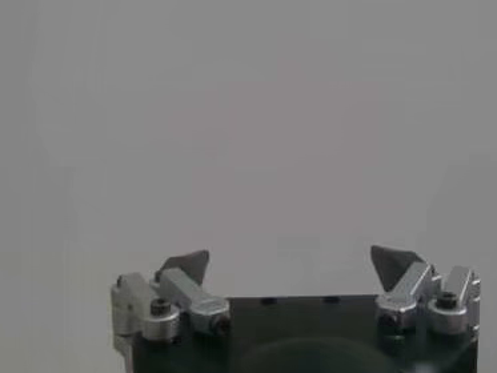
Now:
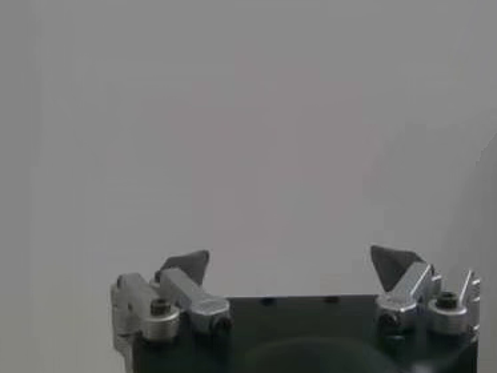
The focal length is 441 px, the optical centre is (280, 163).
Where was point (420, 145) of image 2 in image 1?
[493, 197]
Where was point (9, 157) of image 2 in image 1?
[40, 231]
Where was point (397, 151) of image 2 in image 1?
[467, 204]
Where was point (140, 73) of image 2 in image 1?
[175, 133]
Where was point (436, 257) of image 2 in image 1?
out of view
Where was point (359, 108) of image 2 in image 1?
[419, 158]
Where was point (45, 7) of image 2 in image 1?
[76, 69]
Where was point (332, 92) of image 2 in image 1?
[387, 141]
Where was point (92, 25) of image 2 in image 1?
[124, 85]
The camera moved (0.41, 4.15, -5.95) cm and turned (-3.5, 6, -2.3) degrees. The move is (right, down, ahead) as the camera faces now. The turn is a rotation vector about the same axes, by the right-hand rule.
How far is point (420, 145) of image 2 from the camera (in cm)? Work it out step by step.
Match in image 1: (493, 197)
Lens distortion: small
With the camera's turn undone = (493, 197) rotated by (3.5, -6, 2.3) degrees = (437, 176)
Shift in y = 176 − 145 = 31 px
Pixels from centre = 176 − 163 = 13 px
Depth = (focal length × move down − pixels from centre × move ahead) / shift = (441 × 4.15 − 13 × (-5.95)) / 31 = (1830.15 − (-77.35)) / 31 = 1907.5 / 31 = 61.5 cm
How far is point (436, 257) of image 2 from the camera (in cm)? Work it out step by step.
Match in image 1: out of view, so can't triangulate
Depth ≈ 59.1 cm
